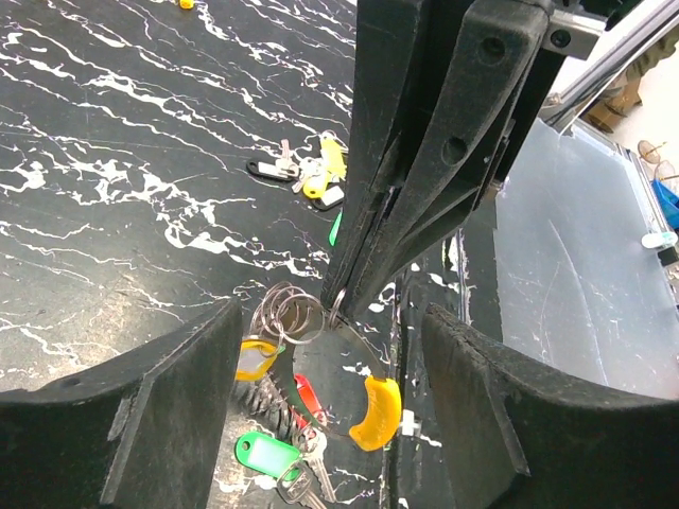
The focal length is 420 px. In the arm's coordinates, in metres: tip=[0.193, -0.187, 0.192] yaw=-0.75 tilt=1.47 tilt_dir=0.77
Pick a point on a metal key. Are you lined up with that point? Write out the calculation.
Metal key: at (295, 492)
Going straight down, the gripper lands at: (212, 413)
Error right in the picture ≈ 0.064 m
Error up in the picture ≈ -0.045 m
Picture right, in the arm's axes = (cos(yaw), sin(yaw)) = (cos(-0.75), sin(-0.75)) = (0.732, -0.682)
Picture up, in the arm's axes = (-sin(yaw), cos(yaw)) = (0.682, 0.732)
Move = error right × picture right + error up × picture up = 0.064 × (0.732, -0.682) + (-0.045) × (0.682, 0.732) = (0.016, -0.077) m
Goal = tip + move = (0.193, -0.187) + (0.016, -0.077) = (0.209, -0.264) m
Distance to move = √(0.016² + (-0.077)²) = 0.079 m
Lined up (within 0.02 m)? 0.079 ≥ 0.02, so no
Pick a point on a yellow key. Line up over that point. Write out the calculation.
Yellow key: at (378, 428)
Going straight down, the gripper lands at: (212, 413)
Error right in the picture ≈ 0.061 m
Error up in the picture ≈ -0.023 m
Picture right, in the arm's axes = (cos(yaw), sin(yaw)) = (cos(-0.75), sin(-0.75)) = (0.732, -0.682)
Picture up, in the arm's axes = (-sin(yaw), cos(yaw)) = (0.682, 0.732)
Move = error right × picture right + error up × picture up = 0.061 × (0.732, -0.682) + (-0.023) × (0.682, 0.732) = (0.029, -0.058) m
Goal = tip + move = (0.193, -0.187) + (0.029, -0.058) = (0.222, -0.245) m
Distance to move = √(0.029² + (-0.058)²) = 0.065 m
Lined up to begin with (within 0.02 m)? 0.065 ≥ 0.02, so no
